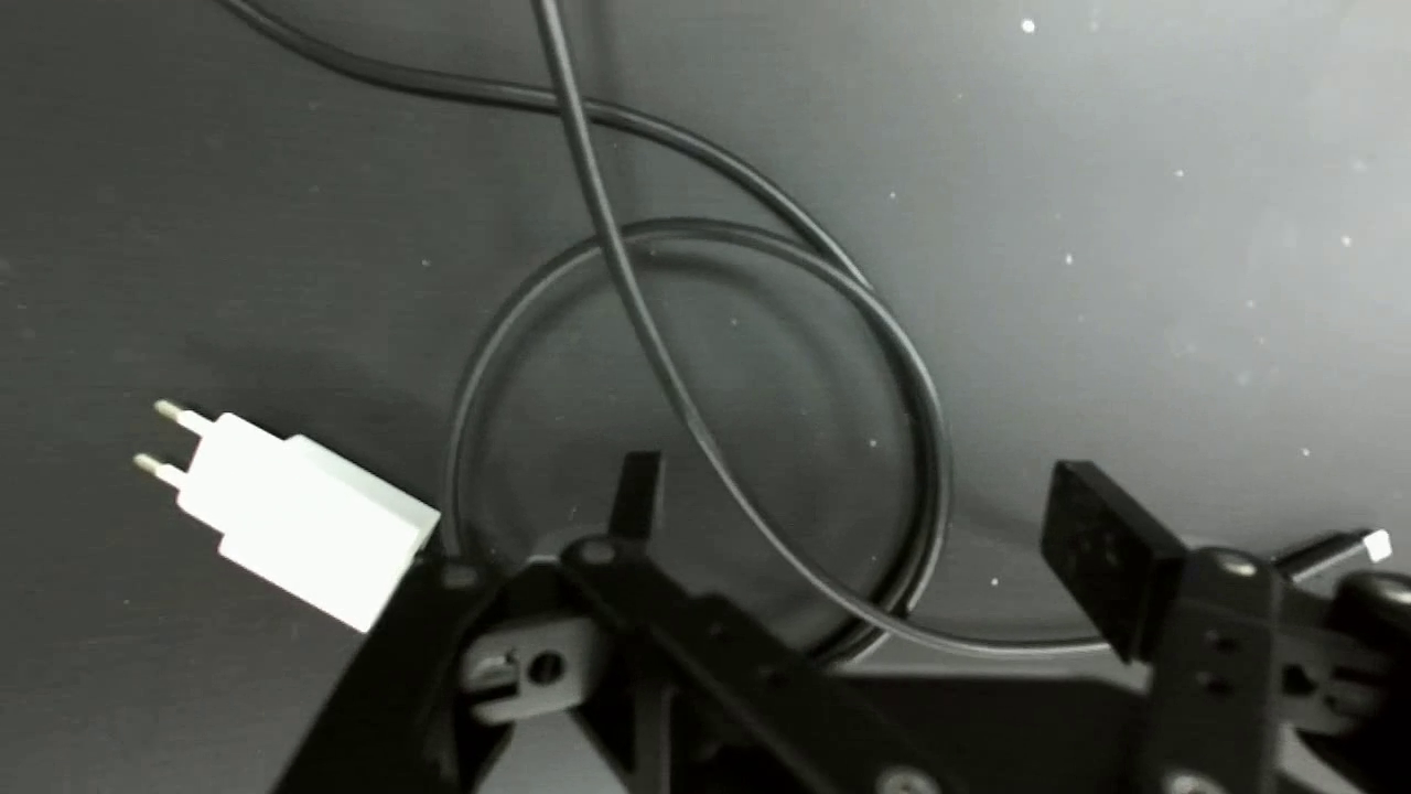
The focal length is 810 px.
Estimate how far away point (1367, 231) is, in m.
0.214
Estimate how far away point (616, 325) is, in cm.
23.4
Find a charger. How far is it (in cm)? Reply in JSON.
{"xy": [314, 518], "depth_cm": 24.2}
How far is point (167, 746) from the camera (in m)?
0.281
